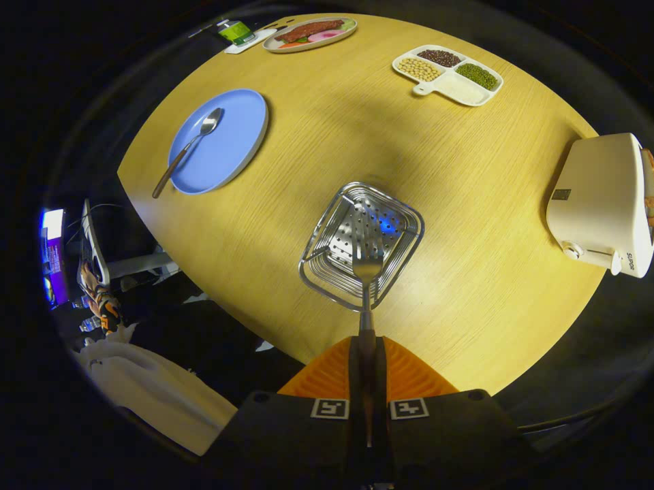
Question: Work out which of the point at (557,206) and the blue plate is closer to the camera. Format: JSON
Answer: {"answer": "point at (557,206)"}

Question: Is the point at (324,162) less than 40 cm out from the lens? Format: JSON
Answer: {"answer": true}

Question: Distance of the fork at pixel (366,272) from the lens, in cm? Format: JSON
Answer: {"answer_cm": 17.9}

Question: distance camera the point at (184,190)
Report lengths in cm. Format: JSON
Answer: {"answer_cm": 30.1}

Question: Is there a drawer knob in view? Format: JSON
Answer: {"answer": false}

